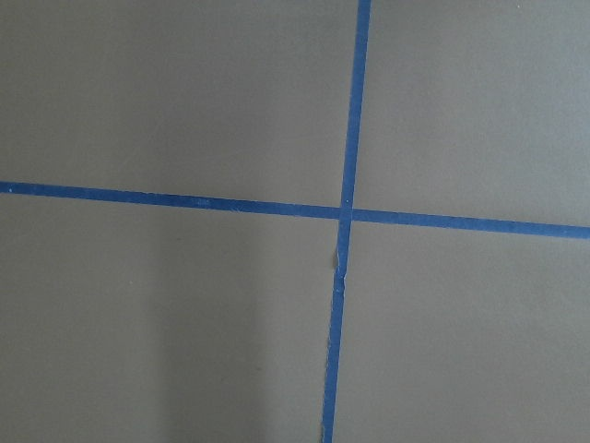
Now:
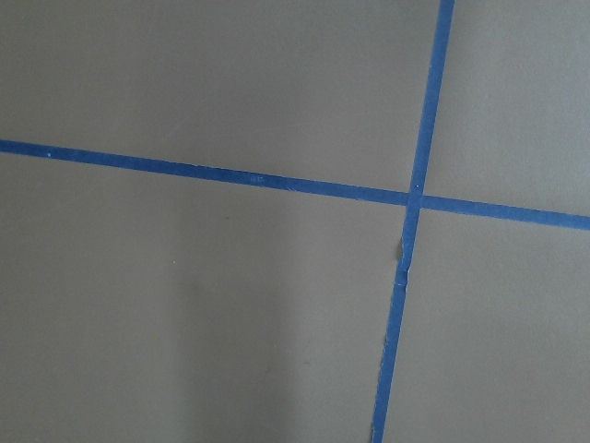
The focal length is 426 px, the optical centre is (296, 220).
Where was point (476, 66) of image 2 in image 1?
[390, 94]
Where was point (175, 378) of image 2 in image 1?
[137, 392]
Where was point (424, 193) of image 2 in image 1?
[353, 207]
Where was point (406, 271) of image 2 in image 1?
[342, 278]
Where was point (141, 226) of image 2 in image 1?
[99, 251]
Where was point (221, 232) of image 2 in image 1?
[173, 252]
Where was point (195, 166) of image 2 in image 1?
[147, 194]
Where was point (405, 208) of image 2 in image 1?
[337, 221]
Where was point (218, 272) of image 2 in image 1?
[173, 290]
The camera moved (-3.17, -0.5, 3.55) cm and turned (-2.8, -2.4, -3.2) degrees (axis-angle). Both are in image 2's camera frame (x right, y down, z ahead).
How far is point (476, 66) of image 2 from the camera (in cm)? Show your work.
Match in image 1: (390, 94)
Lens distortion: small
Corrected for the turn = (390, 94) rotated by (2.8, 2.4, 3.2) degrees = (418, 76)
Shift in x = 418 − 476 = -58 px
Pixels from centre = 418 − 296 = 122 px
Depth = (focal length × move right − pixels from centre × move ahead) ÷ shift = (426 × (-3.17) − 122 × 3.55) ÷ (-58) = (-1350.42 − 433.1) ÷ (-58) = -1783.52 ÷ (-58) = 30.8 cm
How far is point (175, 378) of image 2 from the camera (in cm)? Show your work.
Match in image 1: (137, 392)
Lens distortion: small
Corrected for the turn = (137, 392) rotated by (2.8, 2.4, 3.2) degrees = (151, 358)
Shift in x = 151 − 175 = -24 px
Pixels from centre = 151 − 296 = -145 px
Depth = (focal length × move right − pixels from centre × move ahead) ÷ shift = (426 × (-3.17) − (-145) × 3.55) ÷ (-24) = (-1350.42 − (-514.75)) ÷ (-24) = -835.67 ÷ (-24) = 34.8 cm
